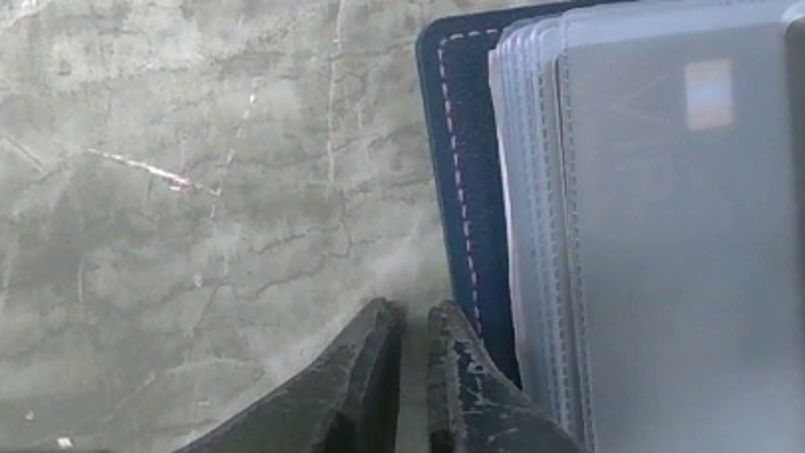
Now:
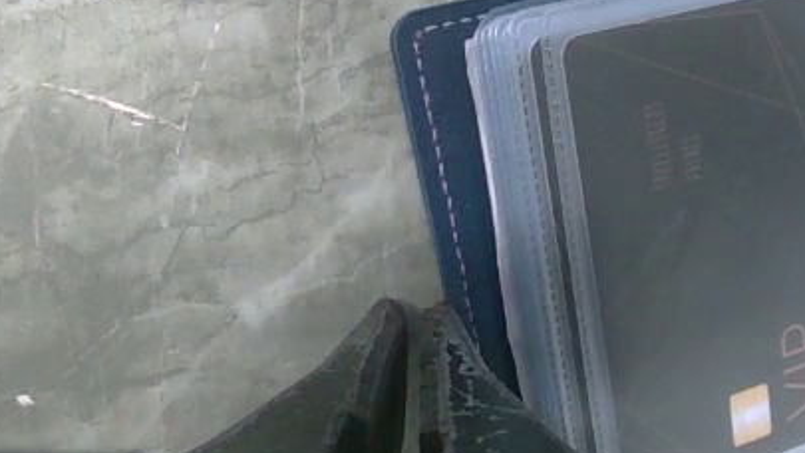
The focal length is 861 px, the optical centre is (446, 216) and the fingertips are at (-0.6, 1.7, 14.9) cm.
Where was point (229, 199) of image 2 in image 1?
[260, 261]
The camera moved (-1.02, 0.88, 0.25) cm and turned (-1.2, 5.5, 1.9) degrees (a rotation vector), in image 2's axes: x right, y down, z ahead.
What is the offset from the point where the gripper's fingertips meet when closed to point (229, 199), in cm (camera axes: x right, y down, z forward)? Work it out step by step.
Match in image 1: (260, 261)
Lens distortion: small
Without the rotation = (260, 261) rotated by (1.2, -5.5, -1.9) degrees = (173, 252)
Disparity in x = 173 − 229 = -56 px
Pixels from centre = 173 − 446 = -273 px
Depth = (focal length × move right − pixels from centre × move ahead) / disparity = (861 × (-1.02) − (-273) × 0.25) / (-56) = (-878.22 − (-68.25)) / (-56) = -809.97 / (-56) = 14.5 cm
Right of the camera = (x − centre x) × depth / focal length = (229 − 446) × 14.5 / 861 = -3.7 cm
Down from the camera = (y − centre y) × depth / focal length = (199 − 216) × 14.5 / 861 = -0.3 cm
From the fingertips = (right, down, depth) − fingertips = (-3.7, -0.3, 14.5) − (-0.6, 1.7, 14.9) = (-3.1, -2.0, -0.4) cm
Would the fingertips close on that exact spot? maybe
